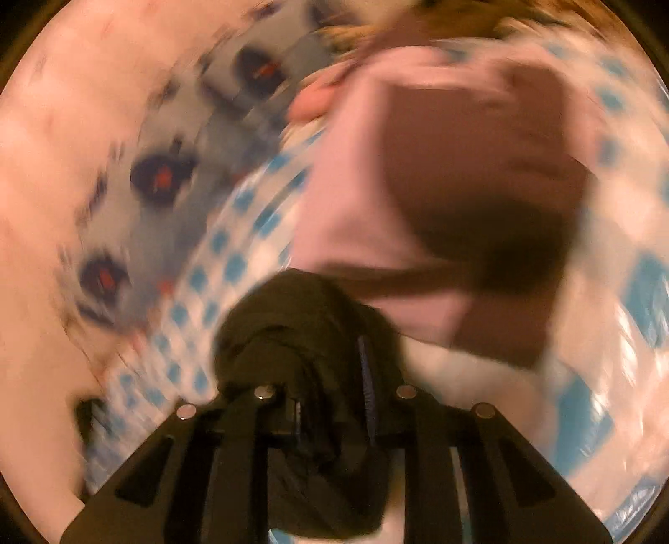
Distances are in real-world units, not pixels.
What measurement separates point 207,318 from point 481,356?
1.800 ft

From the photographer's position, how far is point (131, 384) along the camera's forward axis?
631 mm

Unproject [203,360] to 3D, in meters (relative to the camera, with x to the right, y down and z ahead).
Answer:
(-0.293, 0.177, 0.501)

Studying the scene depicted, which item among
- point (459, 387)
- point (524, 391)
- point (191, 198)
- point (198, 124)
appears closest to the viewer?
point (524, 391)

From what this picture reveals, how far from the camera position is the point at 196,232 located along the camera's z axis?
2.768 feet

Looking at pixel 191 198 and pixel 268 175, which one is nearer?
pixel 268 175

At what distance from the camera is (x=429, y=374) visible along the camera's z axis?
21.2 centimetres

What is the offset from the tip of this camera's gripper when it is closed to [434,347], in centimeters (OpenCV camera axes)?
(9.1, 2.5, 9.1)

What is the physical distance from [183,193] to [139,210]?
17.7cm

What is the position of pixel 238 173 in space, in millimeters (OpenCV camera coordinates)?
(-345, -382, 815)

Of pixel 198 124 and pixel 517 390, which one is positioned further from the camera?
pixel 198 124

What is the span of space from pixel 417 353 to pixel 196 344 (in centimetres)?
51.7

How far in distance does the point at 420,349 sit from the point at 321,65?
1075 mm

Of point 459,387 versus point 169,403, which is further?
point 169,403

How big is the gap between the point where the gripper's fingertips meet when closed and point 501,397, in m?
0.14

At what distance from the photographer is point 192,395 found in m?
0.49

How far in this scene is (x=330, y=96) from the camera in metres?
0.58

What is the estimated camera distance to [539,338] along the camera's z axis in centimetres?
14.3

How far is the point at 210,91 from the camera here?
59.6cm

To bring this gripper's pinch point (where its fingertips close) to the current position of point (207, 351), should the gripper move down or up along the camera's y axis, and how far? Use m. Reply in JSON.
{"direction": "down", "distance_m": 0.118}

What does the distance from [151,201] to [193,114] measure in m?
0.33

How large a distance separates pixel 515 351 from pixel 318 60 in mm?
1118

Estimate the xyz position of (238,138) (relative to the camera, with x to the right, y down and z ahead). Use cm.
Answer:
(-33.0, -48.6, 73.6)

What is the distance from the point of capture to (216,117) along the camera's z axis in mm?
663

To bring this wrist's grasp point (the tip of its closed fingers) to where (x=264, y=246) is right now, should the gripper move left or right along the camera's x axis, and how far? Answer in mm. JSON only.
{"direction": "left", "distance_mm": 143}

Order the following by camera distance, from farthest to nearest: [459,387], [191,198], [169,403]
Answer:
[191,198]
[169,403]
[459,387]

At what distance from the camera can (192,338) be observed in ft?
1.82
